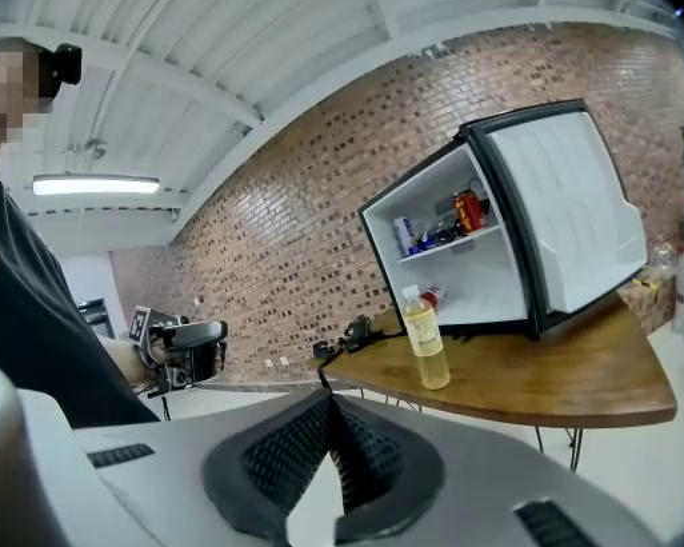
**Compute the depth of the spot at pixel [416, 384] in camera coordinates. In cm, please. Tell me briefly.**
The range from the camera to the spot at pixel [416, 384] is 44.2cm.

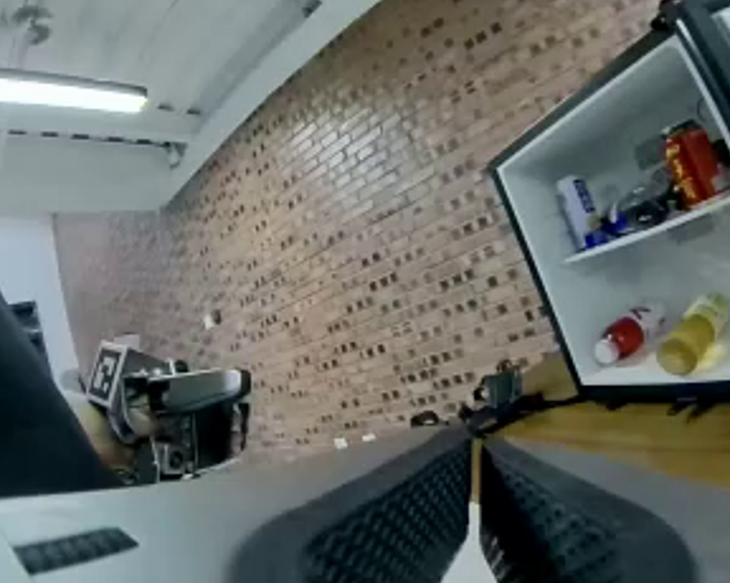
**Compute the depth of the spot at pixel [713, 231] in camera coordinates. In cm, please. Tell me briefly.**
The range from the camera to the spot at pixel [713, 231] is 48.8cm.

